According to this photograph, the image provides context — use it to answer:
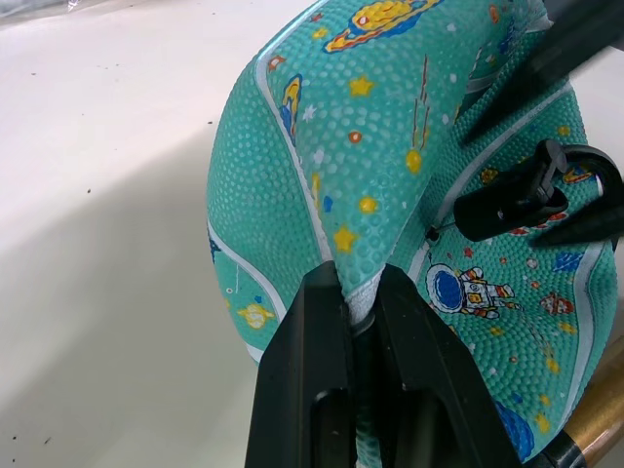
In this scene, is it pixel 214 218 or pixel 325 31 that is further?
pixel 214 218

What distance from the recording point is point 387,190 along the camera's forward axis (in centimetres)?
7.1

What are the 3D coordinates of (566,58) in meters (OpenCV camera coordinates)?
(0.073, -0.050, 0.108)

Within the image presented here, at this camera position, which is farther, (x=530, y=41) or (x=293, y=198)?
(x=530, y=41)

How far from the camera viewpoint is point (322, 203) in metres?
0.07

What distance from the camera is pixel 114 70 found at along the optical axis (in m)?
0.32

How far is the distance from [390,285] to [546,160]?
0.311 ft

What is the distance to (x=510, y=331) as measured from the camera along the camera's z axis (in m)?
0.13

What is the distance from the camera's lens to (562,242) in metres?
0.15

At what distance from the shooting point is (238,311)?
134 mm

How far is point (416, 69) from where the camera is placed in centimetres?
8.0

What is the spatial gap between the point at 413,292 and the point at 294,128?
42 millimetres

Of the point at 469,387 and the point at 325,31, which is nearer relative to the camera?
the point at 469,387

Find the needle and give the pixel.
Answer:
(442, 227)

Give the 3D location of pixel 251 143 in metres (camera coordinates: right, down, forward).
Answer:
(-0.017, -0.025, 0.109)

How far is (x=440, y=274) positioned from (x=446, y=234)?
0.73 inches

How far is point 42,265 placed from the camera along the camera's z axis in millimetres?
204

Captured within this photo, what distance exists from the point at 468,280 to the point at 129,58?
1.077ft
